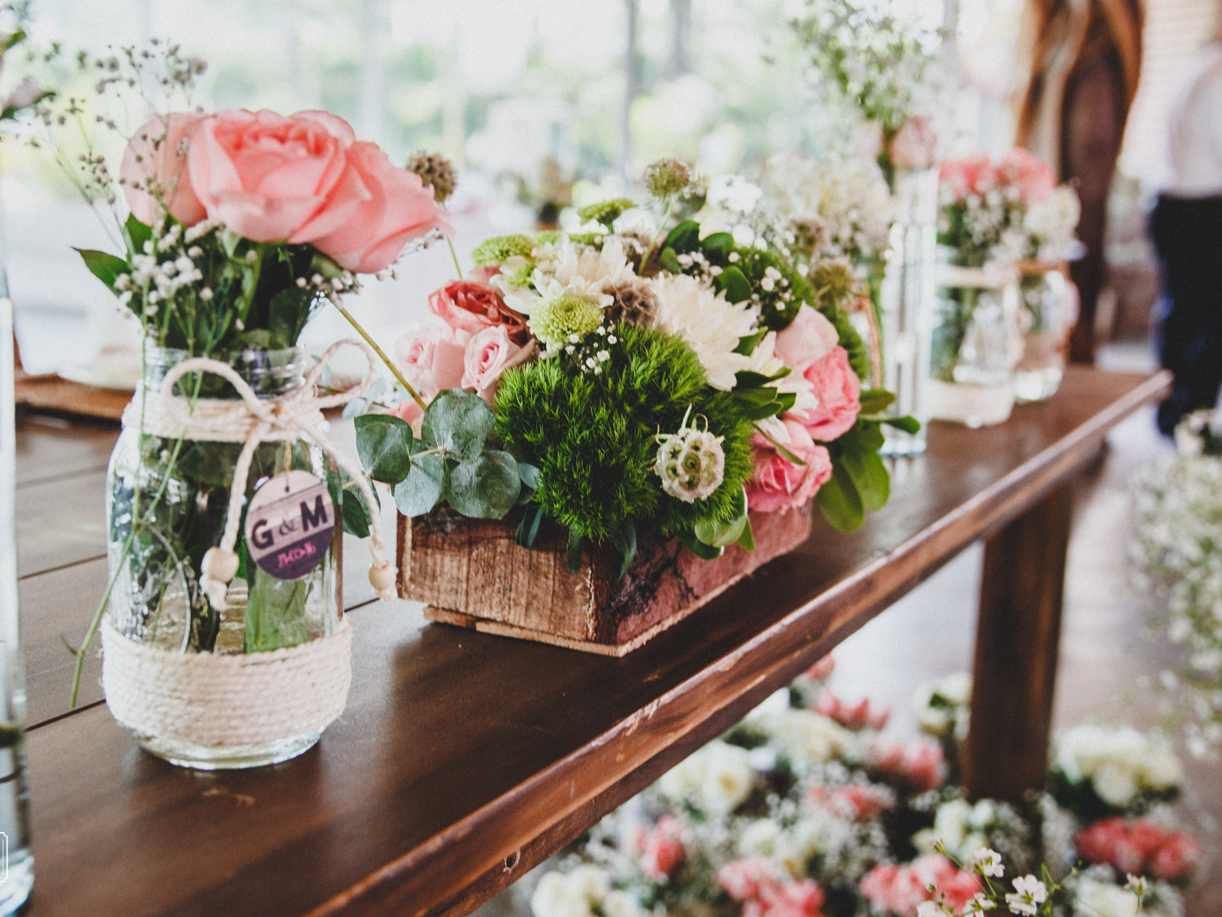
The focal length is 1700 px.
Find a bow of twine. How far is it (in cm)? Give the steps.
Position in the image: (269, 429)
Edges: (221, 361), (382, 598)
Size in the image = √((382 − 221)² + (598 − 361)²) = 287 px
True size ≈ 11.1 cm
Distance from the camera = focal length × true size / size in the image = 1700 × 11.1 / 287 = 65.7 cm
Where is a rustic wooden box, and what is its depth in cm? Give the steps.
Position in the image: (559, 596)
Edges: (401, 581), (807, 536)
Size in the image = √((807 − 401)² + (581 − 536)²) = 408 px
True size ≈ 20.3 cm
Distance from the camera = focal length × true size / size in the image = 1700 × 20.3 / 408 = 84.6 cm
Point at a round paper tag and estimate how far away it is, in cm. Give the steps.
Position in the image: (289, 524)
Edges: (279, 578), (300, 470)
Size in the image = √((300 − 279)² + (578 − 470)²) = 110 px
True size ≈ 4.3 cm
Distance from the camera = focal length × true size / size in the image = 1700 × 4.3 / 110 = 66.5 cm
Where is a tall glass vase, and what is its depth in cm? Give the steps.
Position in the image: (910, 306)
Edges: (902, 453), (916, 171)
Size in the image = √((916 − 902)² + (453 − 171)²) = 282 px
True size ≈ 22.8 cm
Distance from the camera = focal length × true size / size in the image = 1700 × 22.8 / 282 = 137.4 cm
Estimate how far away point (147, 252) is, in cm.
65.4
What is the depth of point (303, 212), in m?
0.626
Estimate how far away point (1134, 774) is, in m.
1.791
